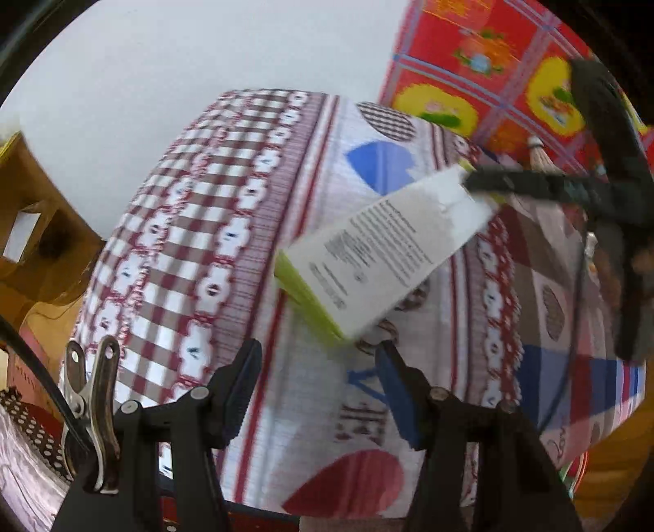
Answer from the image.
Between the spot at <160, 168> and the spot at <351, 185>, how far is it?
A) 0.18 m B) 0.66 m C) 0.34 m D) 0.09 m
A
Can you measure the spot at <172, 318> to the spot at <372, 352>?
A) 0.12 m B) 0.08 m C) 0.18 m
A
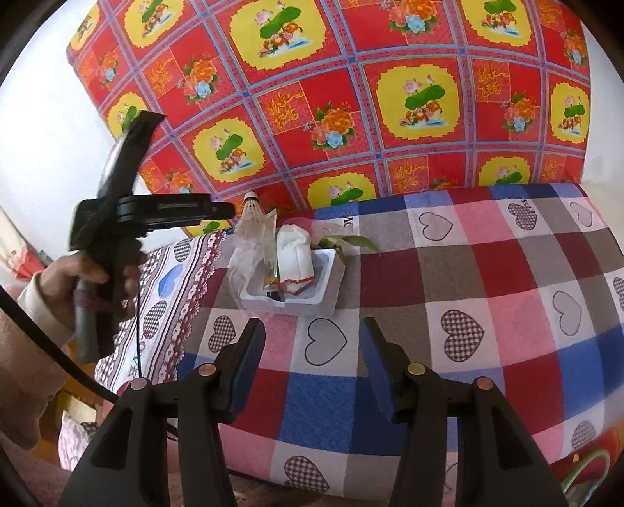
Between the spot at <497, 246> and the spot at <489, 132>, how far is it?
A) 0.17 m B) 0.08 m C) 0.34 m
A
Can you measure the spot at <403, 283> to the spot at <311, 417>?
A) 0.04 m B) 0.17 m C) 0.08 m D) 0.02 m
B
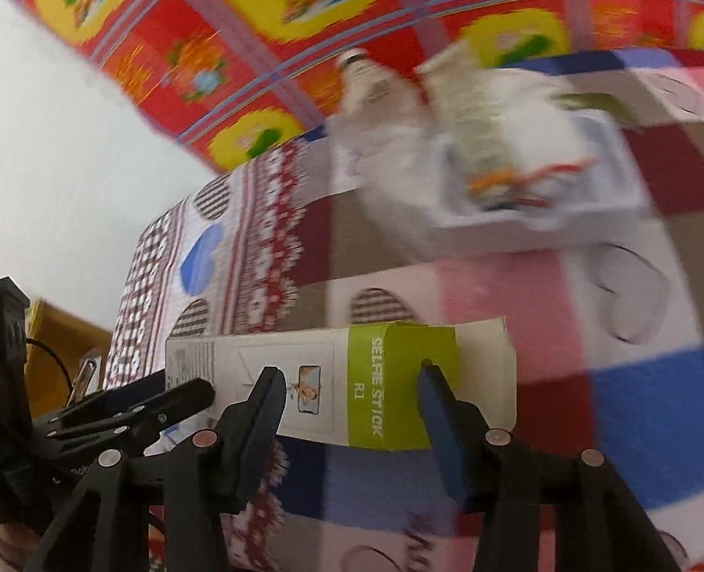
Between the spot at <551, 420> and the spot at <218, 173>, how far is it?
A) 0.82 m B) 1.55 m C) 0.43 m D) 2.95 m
C
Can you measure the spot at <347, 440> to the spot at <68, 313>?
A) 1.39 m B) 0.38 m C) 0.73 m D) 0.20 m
A
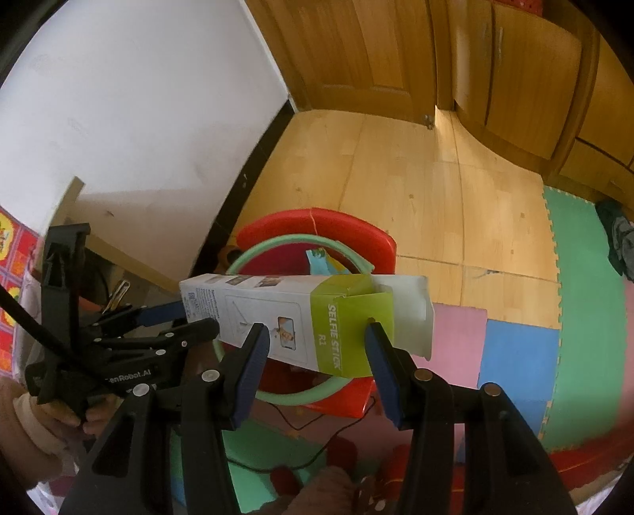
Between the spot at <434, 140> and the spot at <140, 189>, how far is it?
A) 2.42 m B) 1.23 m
B
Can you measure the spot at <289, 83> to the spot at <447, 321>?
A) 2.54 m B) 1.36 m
B
